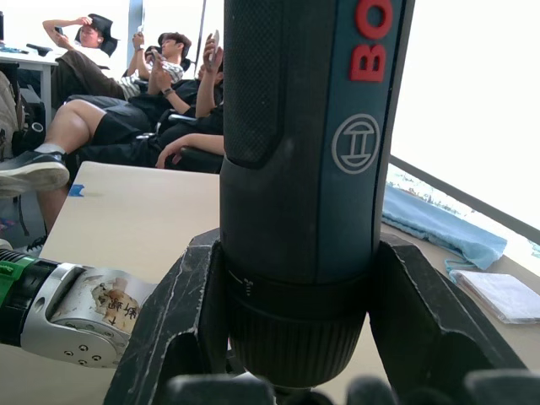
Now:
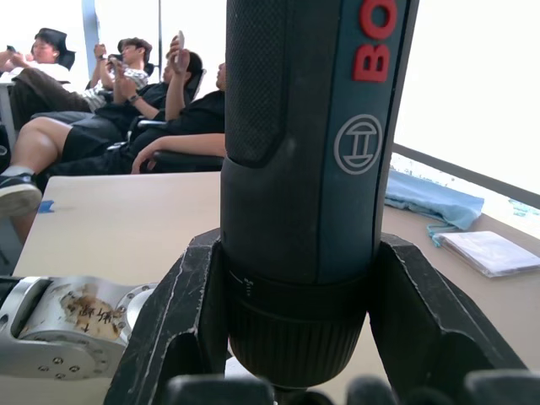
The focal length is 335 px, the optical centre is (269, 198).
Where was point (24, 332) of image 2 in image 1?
[57, 317]
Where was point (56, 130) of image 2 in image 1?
[90, 113]
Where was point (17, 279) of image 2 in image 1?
[55, 264]
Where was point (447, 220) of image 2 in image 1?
[467, 257]
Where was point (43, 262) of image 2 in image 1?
[69, 246]
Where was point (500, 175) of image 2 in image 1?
[527, 217]
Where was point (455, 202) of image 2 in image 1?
[476, 239]
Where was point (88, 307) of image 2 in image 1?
[116, 301]
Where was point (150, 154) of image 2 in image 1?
[177, 149]
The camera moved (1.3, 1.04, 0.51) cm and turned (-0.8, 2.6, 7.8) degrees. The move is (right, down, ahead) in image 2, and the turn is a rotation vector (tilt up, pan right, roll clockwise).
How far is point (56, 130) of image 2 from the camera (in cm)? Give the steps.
Same point in image 1: (90, 113)
Lens distortion: small
Without the rotation = (90, 113) rotated by (0.8, -2.6, -7.8) degrees = (59, 133)
Shift in x = 59 - 56 = 3 px, too small to triangulate
Depth ≈ 126.2 cm
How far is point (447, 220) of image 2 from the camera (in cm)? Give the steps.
Same point in image 1: (467, 257)
Lens distortion: small
Without the rotation = (467, 257) rotated by (0.8, -2.6, -7.8) degrees = (452, 225)
Shift in x = 452 - 447 = 5 px, too small to triangulate
Depth ≈ 63.9 cm
